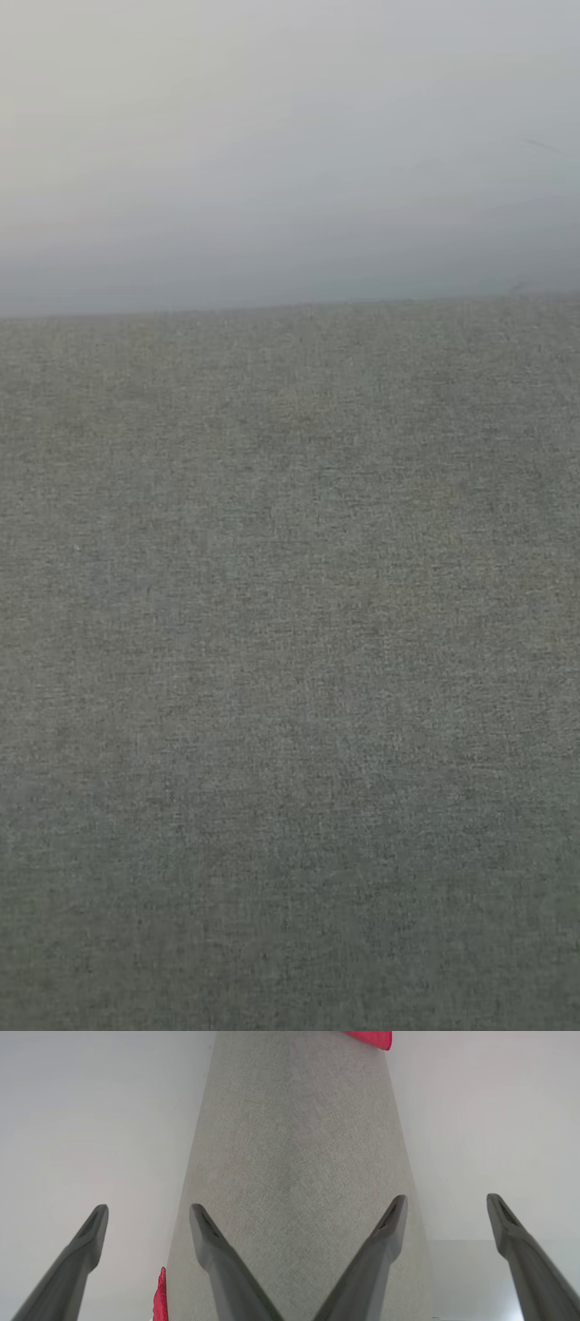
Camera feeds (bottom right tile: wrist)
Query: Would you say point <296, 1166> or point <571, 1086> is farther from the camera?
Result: Point <571, 1086>.
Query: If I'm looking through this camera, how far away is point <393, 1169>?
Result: 32.7 centimetres.
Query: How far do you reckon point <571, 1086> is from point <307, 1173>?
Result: 49.8 centimetres.
